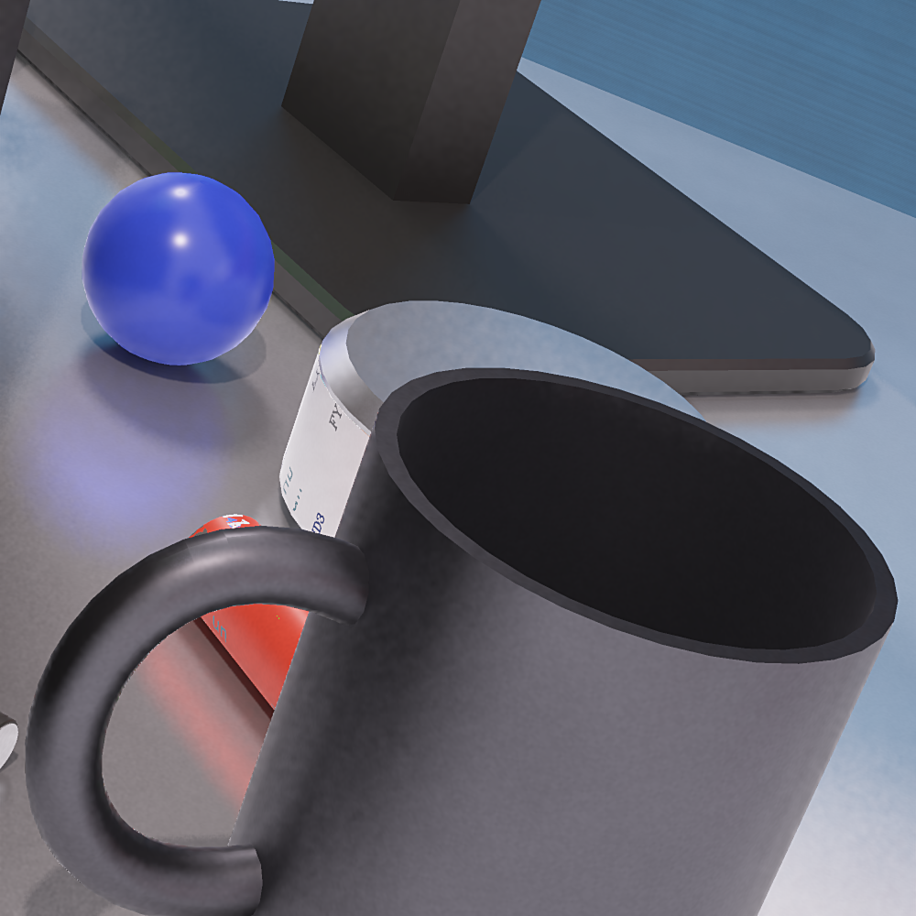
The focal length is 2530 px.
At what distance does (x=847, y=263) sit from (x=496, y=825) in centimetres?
45.0

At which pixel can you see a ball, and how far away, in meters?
[178,268], 0.506 meters

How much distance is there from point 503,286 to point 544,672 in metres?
0.307

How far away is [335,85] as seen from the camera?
65.0cm

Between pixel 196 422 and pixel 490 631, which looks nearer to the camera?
pixel 490 631

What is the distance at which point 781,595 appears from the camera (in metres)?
0.361

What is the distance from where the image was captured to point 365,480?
32.6cm

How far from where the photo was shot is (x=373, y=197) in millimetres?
630

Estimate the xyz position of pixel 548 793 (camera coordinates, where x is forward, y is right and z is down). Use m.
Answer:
(0.311, 0.011, 0.041)

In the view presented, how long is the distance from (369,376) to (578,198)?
222 millimetres

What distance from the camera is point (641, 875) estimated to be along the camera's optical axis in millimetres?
318

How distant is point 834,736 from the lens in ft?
1.077

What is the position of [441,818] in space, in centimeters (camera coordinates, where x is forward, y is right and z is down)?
(31.7, -0.2, 4.5)

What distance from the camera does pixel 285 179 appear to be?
24.45 inches

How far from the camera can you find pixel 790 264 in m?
0.722

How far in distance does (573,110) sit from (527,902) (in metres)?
0.496

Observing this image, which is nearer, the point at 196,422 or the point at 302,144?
the point at 196,422
